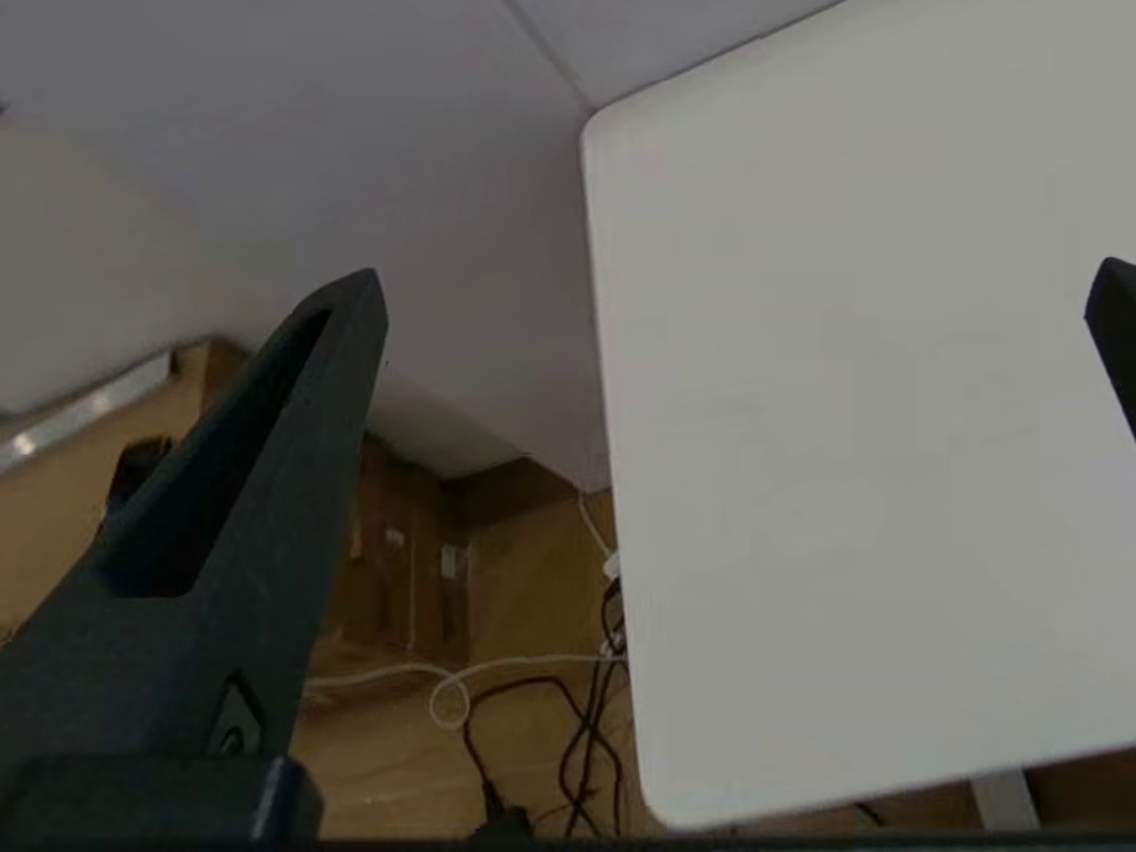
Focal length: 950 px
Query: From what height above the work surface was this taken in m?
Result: The camera is 0.559 meters above the work surface.
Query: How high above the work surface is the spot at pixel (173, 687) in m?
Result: Measured up from the work surface, the spot at pixel (173, 687) is at 0.508 meters.
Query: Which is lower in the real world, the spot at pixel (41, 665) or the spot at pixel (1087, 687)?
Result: The one that's lower is the spot at pixel (1087, 687).
